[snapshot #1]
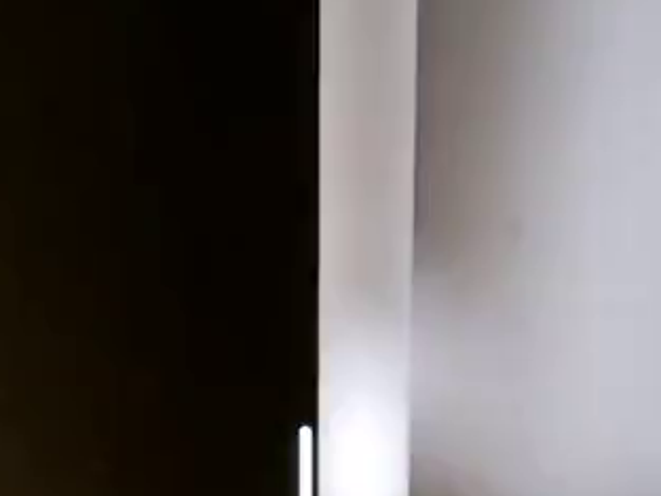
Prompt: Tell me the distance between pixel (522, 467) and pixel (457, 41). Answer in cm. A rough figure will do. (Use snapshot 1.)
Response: 5

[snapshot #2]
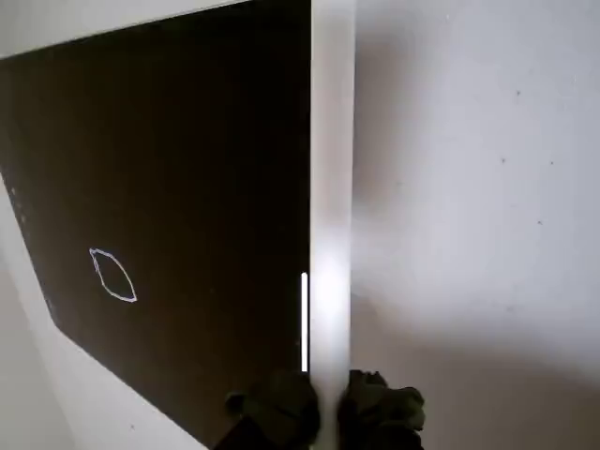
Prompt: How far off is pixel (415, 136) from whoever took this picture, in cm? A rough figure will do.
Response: 7

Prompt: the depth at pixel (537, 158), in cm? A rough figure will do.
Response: 6

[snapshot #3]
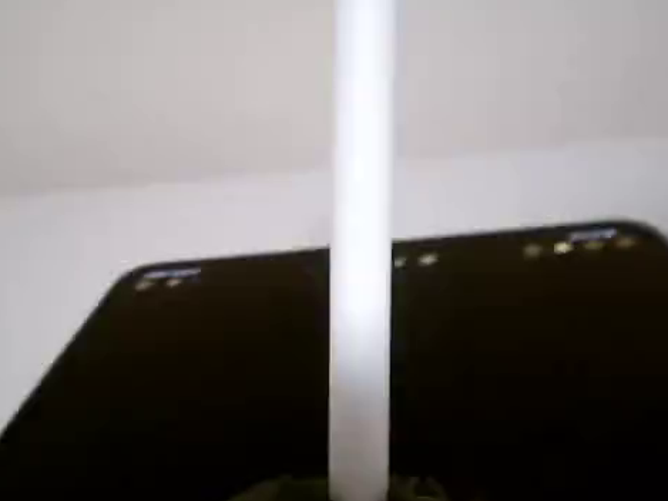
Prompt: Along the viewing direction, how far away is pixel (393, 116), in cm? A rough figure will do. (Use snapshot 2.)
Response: 7

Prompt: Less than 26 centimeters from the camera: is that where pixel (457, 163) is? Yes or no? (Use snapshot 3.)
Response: No

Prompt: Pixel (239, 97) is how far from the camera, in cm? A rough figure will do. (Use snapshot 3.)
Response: 31

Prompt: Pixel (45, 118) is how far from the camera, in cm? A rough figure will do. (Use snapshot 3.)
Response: 31

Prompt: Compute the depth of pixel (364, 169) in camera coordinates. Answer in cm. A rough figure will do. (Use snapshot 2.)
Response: 8

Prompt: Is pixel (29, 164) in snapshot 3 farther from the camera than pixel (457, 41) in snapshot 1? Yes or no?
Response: Yes

